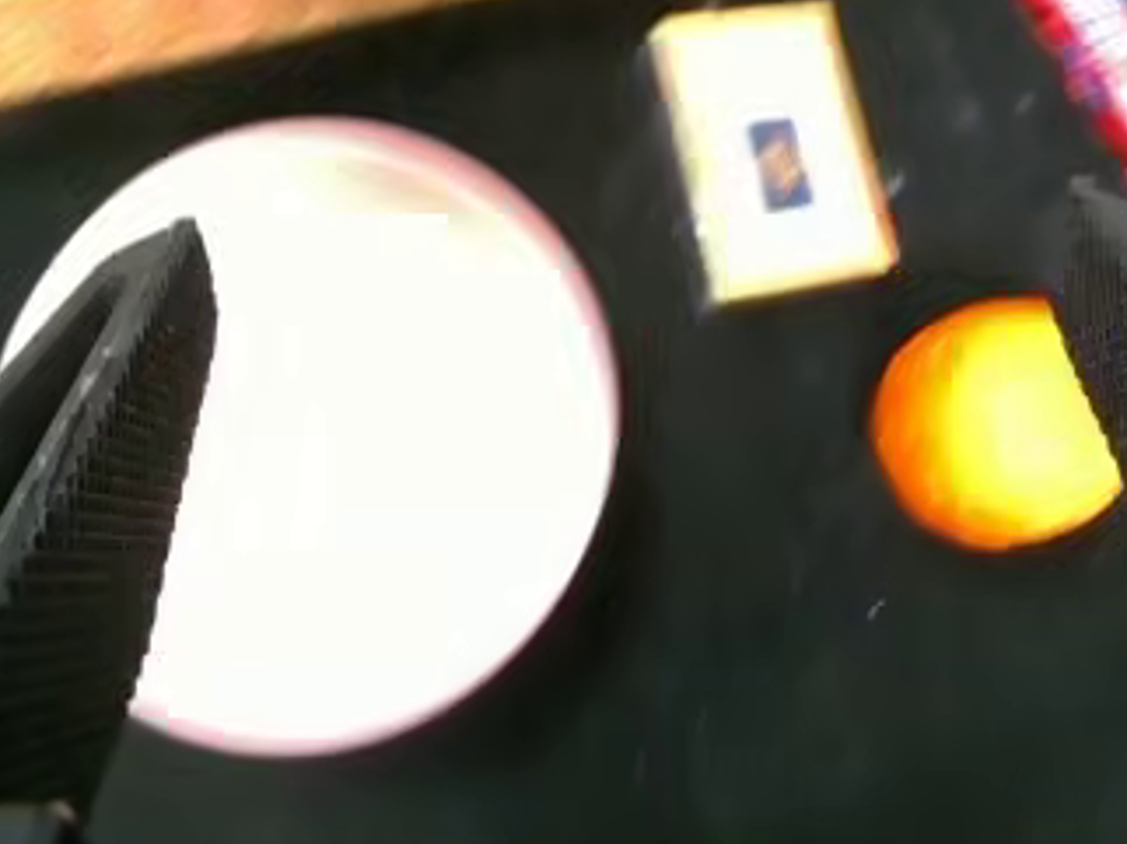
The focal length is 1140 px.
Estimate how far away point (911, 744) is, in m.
0.349
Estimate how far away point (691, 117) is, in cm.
37.2
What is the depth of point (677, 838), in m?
0.331
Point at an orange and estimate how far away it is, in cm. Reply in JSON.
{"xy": [999, 464], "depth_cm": 31.2}
